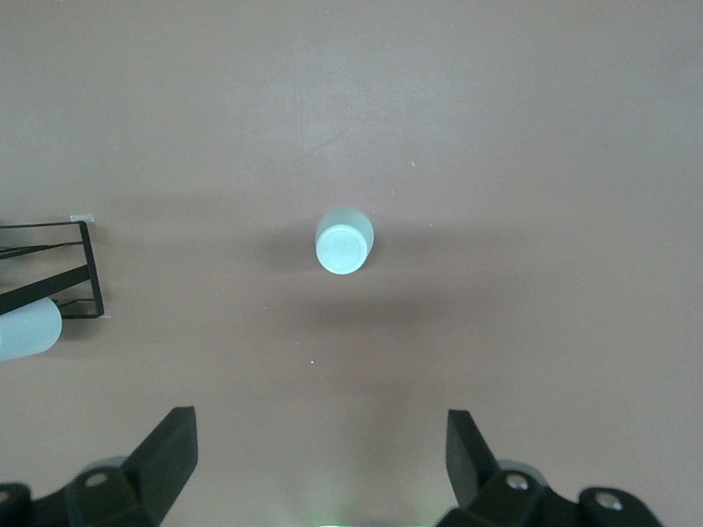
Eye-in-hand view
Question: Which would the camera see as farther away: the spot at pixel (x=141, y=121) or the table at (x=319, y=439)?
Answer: I'd go with the table at (x=319, y=439).

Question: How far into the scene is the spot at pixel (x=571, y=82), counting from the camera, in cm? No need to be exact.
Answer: Depth: 50 cm.

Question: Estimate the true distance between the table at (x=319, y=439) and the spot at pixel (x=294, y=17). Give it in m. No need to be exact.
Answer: My estimate is 0.56 m.

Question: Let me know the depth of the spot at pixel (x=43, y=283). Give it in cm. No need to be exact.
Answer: I'd say 47 cm.

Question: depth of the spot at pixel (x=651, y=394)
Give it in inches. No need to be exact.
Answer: 23 in, roughly.

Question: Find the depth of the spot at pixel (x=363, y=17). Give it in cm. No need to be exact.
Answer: It's 49 cm away.

